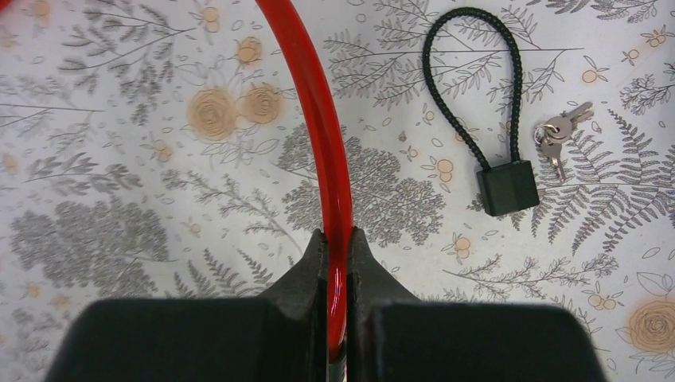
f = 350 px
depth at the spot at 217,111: 262 mm
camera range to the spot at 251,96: 257 mm
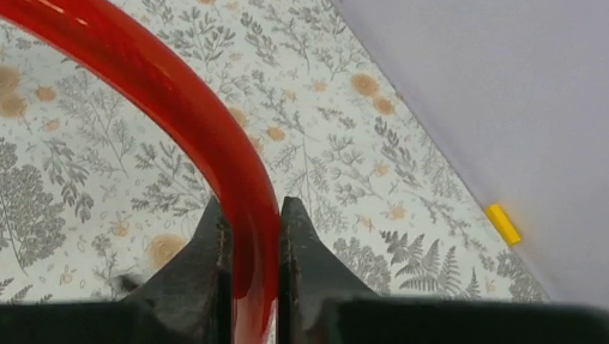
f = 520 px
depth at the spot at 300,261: 96 mm
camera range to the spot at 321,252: 102 mm
